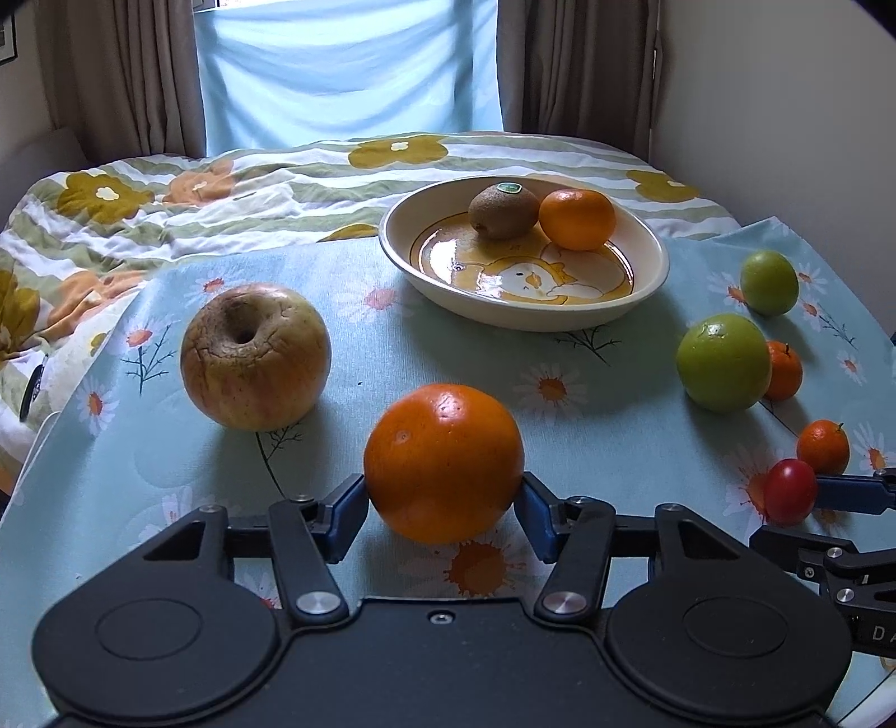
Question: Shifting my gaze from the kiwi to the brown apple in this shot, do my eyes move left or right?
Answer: left

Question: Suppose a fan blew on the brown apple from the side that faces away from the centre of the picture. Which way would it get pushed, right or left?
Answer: right

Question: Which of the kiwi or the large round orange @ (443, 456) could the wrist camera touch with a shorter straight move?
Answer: the large round orange

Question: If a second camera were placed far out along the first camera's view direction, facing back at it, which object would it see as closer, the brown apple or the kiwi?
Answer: the kiwi

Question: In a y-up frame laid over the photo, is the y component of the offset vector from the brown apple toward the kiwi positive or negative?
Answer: positive

